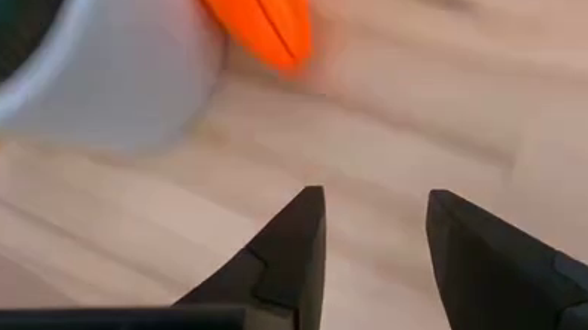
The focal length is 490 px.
Prompt: Based on this camera view, which vertical direction (up or down) moves the gripper toward the white plant pot at x=73, y=43?
Response: up

Prompt: keeping the gripper still, which horizontal direction in the frame should the white plant pot at x=73, y=43 go to line up with it?
Response: right

